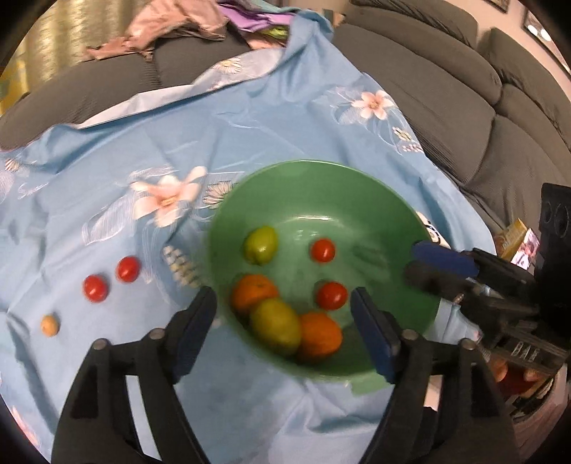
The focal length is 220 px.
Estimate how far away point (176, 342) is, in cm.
6.6
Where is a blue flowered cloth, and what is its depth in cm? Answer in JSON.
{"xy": [139, 184], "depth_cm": 22.3}
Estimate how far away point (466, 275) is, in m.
0.118
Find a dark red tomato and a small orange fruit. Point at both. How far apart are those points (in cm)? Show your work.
Dark red tomato: pixel (332, 295), depth ≈ 19.5 cm
Small orange fruit: pixel (322, 336), depth ≈ 15.5 cm
Difference across the image ≈ 2.6 cm
Depth difference = 19.5 - 15.5 = 4.0 cm
Straight-line distance = √(difference across the image² + depth difference²) = √(2.6² + 4.0²) = 4.8 cm
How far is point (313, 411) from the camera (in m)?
0.133
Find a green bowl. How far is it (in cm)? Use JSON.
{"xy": [308, 200], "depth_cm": 24.7}
